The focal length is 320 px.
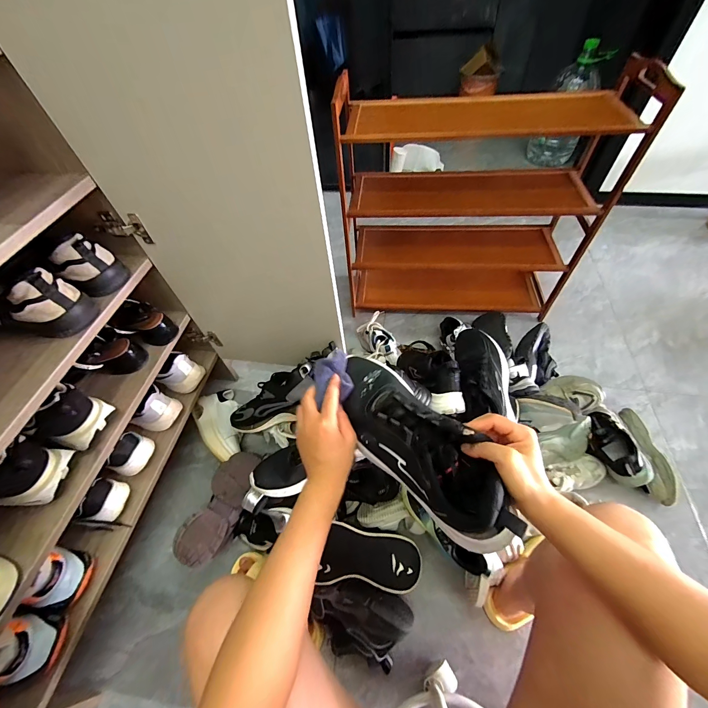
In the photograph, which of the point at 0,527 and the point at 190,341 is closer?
the point at 0,527

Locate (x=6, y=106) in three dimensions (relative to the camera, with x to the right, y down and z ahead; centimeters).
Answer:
(-47.7, -34.0, 43.9)

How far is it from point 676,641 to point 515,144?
198.7 centimetres

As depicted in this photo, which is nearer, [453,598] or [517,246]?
[453,598]

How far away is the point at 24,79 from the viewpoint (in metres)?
0.417

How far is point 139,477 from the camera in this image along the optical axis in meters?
0.702

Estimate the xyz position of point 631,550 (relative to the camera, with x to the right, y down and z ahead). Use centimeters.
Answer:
(26.4, 18.6, 30.4)

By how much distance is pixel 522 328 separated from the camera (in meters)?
1.097

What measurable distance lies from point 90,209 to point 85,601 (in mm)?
702

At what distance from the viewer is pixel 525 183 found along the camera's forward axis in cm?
79.4

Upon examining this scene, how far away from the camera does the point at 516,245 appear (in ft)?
3.257

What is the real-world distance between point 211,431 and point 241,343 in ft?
0.796

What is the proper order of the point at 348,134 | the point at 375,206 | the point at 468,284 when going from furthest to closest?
the point at 468,284 → the point at 375,206 → the point at 348,134

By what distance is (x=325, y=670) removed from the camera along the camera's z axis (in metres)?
0.375

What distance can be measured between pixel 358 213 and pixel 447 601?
1.005 meters

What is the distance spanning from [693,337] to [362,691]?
1319 millimetres

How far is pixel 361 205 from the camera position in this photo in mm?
944

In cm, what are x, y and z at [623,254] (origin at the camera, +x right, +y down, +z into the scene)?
(103.2, -38.3, 122.5)

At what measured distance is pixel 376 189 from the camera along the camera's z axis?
3.017ft

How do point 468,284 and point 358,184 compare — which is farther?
point 468,284

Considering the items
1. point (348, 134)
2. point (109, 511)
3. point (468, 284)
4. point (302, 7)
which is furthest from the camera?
point (302, 7)

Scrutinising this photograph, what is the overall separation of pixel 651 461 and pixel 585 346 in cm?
38.8

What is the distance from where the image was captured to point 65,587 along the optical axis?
554 mm
